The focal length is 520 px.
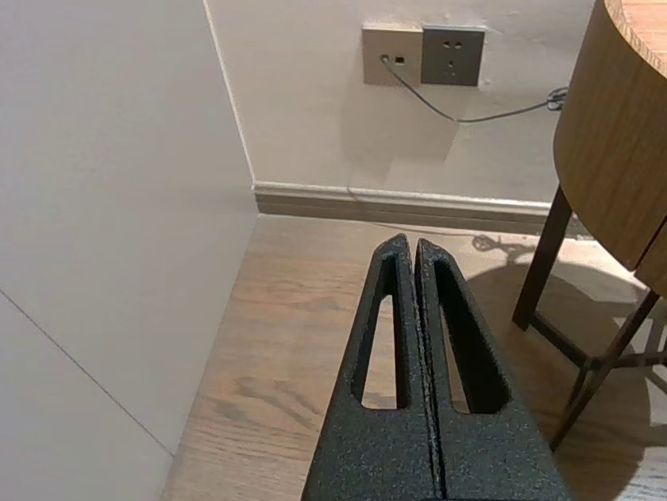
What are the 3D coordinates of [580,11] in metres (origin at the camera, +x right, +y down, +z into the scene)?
(0.356, -0.345, 0.739)

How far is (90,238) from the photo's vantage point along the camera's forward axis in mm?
586

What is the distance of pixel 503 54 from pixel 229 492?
0.812 m

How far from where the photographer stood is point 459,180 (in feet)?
3.355

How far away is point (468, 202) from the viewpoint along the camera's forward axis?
1.056 m

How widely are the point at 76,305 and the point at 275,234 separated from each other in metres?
0.613

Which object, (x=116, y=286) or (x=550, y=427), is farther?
(x=550, y=427)

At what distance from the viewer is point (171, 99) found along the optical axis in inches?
28.82

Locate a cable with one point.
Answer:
(463, 120)

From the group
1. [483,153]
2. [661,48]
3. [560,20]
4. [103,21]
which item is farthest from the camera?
[483,153]

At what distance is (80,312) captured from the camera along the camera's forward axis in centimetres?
57.9

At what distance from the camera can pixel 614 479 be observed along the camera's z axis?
794mm

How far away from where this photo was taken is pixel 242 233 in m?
1.088

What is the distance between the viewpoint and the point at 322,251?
43.92 inches

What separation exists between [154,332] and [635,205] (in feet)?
2.064

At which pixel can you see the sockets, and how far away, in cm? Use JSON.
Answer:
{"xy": [425, 56], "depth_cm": 83.9}

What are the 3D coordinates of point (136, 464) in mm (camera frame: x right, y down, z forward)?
(-277, 300, 735)

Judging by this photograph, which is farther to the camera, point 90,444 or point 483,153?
point 483,153

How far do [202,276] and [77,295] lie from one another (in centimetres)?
33.3
